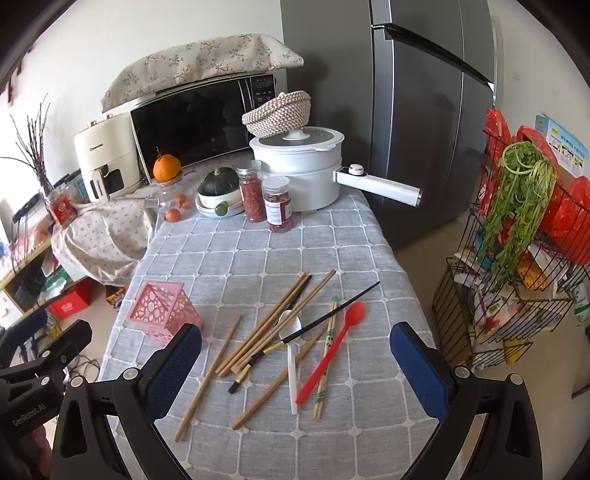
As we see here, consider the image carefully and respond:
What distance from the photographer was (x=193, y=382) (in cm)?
27.7

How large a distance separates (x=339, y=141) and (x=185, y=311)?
1.508 feet

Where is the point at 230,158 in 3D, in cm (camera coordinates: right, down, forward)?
(-21.7, -33.2, 67.4)

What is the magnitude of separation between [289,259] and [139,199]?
54.2 cm

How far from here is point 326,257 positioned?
0.45 m

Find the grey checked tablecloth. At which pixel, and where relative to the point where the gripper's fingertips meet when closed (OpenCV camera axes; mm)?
[257, 251], offset (-83, -54, 346)

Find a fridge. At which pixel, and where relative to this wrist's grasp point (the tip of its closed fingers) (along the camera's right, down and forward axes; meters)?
(423, 110), offset (0.366, -0.467, 0.345)

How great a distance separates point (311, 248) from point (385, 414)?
0.34 m

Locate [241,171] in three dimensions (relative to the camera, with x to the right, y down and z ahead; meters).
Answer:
(-0.120, -0.193, 0.461)

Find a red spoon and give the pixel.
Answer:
(332,347)

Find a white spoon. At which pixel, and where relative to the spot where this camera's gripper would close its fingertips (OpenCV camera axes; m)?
(291,354), offset (-0.009, 0.095, 0.168)

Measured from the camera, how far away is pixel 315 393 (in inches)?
10.35

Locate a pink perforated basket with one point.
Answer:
(164, 309)

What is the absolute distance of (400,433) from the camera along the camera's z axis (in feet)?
0.66

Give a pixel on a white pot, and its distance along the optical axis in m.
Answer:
(298, 173), 0.473 m

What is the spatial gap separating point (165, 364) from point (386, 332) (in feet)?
1.06

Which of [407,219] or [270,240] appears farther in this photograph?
[407,219]

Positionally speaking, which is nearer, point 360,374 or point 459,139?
point 360,374

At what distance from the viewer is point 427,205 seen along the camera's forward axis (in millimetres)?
771

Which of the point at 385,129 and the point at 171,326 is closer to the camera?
the point at 171,326

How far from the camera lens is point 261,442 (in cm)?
21.4

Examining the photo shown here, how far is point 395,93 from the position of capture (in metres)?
0.41

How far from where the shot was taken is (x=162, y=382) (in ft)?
0.21
